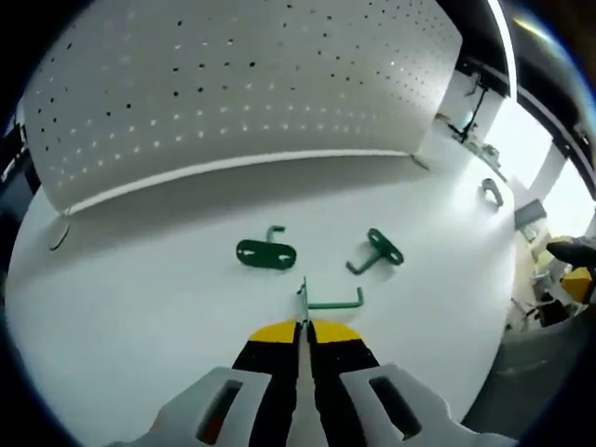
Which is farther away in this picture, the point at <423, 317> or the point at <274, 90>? The point at <274, 90>.
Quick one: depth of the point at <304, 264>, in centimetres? 15.8 centimetres.
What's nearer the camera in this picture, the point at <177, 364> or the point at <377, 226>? The point at <177, 364>.
